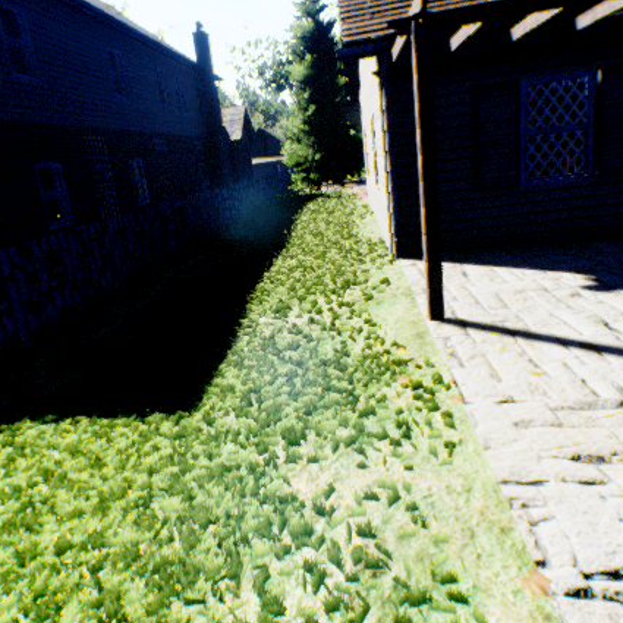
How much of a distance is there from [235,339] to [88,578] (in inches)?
123

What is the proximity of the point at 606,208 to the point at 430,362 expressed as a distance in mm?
5387

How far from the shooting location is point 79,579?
7.86 ft

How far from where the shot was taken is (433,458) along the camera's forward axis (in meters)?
3.16

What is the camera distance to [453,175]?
7742mm

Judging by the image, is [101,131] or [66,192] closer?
[66,192]

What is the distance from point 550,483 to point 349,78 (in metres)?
15.4

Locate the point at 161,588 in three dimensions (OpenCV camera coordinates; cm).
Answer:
(-75, 135, 236)

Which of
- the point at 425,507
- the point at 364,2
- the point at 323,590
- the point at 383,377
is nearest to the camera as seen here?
the point at 323,590

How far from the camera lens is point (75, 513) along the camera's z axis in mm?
2812

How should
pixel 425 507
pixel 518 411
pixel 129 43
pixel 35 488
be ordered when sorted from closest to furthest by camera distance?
pixel 425 507
pixel 35 488
pixel 518 411
pixel 129 43

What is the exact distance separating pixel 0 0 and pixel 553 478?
13.0 metres

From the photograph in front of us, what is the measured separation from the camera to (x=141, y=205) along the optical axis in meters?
15.7

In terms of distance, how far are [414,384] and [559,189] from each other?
5465 mm

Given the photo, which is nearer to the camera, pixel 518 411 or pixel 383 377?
pixel 518 411

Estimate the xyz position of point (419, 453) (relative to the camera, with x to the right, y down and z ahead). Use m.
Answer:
(0.69, 0.91, 3.22)

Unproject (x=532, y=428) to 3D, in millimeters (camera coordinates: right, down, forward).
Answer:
(1420, 743, 3270)

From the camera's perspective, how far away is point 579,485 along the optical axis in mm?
2753

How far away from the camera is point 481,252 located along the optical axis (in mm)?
7871

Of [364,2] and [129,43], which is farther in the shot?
[129,43]

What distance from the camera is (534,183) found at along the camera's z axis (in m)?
7.70

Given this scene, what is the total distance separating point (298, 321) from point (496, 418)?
266 centimetres

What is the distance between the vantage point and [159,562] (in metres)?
2.46
